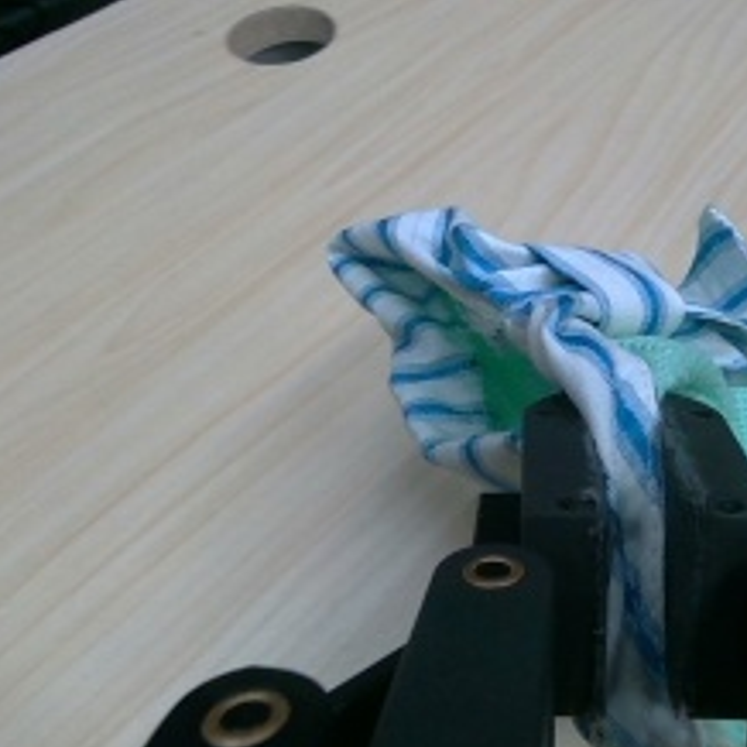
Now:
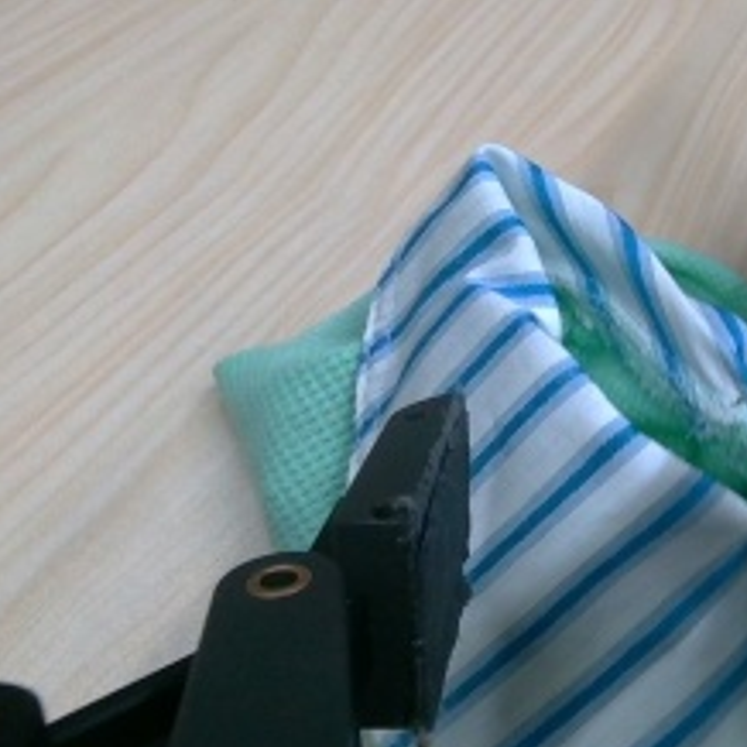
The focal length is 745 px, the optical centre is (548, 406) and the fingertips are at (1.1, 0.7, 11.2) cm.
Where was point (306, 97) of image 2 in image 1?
[614, 177]
